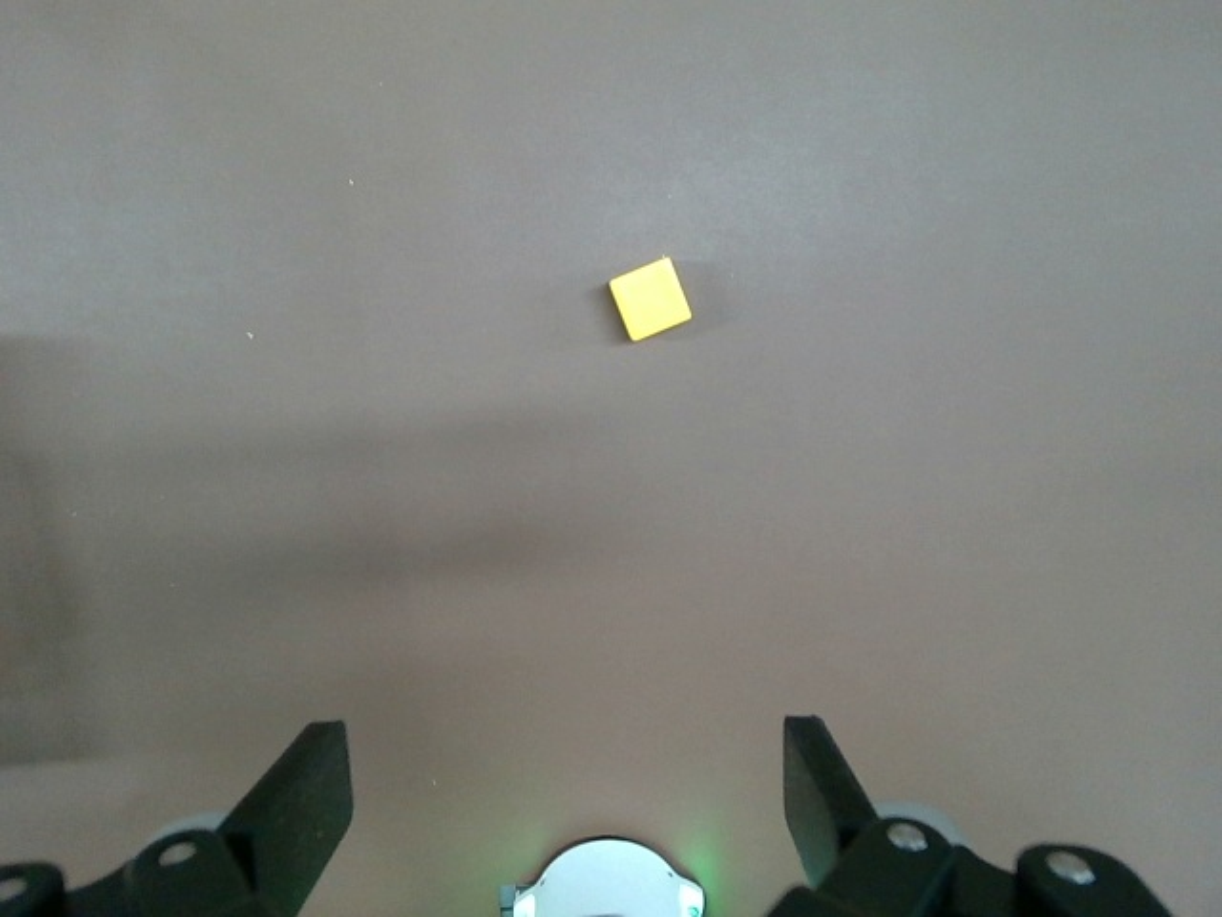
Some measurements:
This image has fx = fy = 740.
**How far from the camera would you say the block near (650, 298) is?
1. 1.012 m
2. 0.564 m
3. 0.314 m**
2.

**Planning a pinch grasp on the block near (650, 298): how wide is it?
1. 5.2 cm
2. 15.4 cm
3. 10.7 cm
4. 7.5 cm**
1.

